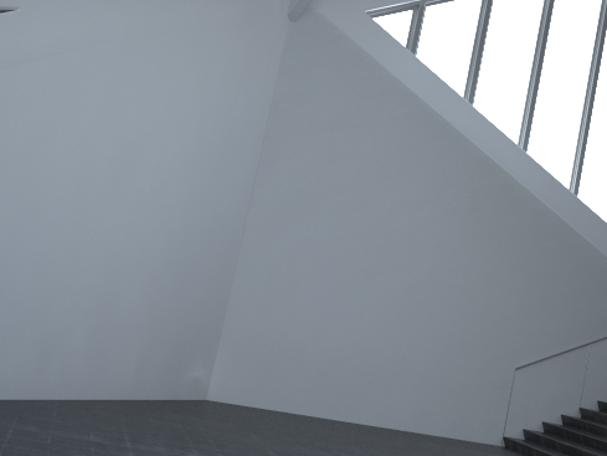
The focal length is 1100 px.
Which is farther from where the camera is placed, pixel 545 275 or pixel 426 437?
pixel 545 275

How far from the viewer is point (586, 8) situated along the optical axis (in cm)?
1942

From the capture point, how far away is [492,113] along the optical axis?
1851 centimetres

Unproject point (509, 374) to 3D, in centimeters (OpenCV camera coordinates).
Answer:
(338, 239, 1801)

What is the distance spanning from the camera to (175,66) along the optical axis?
13.2 m

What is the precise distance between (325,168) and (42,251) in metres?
5.97

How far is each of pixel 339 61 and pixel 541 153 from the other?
15.1ft

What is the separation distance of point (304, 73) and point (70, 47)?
5.60 m

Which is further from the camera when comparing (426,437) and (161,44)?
(426,437)

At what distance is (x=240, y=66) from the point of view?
14.8 meters

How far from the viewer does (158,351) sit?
14.0 meters

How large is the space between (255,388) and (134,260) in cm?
367

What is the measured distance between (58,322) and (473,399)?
808cm

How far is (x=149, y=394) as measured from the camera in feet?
46.0

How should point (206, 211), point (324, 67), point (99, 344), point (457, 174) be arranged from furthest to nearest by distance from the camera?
1. point (457, 174)
2. point (324, 67)
3. point (206, 211)
4. point (99, 344)

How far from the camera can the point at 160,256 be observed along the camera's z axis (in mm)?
13658

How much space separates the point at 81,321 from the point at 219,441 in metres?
2.18

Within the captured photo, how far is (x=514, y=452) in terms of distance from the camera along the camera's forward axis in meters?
17.2

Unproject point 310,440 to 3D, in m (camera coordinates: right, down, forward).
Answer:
(0.10, 2.48, 13.07)

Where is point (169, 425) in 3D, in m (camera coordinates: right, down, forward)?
(-1.39, 2.06, 11.77)

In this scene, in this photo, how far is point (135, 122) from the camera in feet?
41.2

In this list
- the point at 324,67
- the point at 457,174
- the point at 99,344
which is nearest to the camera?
the point at 99,344

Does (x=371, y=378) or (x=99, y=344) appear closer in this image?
(x=99, y=344)
